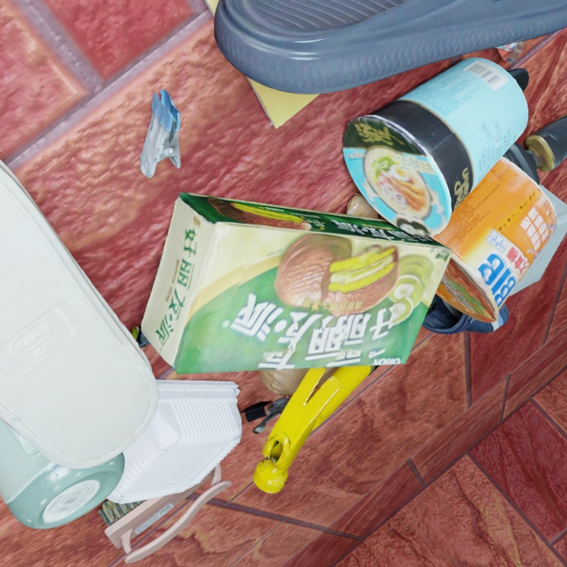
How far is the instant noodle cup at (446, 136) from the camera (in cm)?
57.4
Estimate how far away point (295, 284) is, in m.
0.534
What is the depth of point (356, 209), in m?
0.655
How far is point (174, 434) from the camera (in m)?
0.698
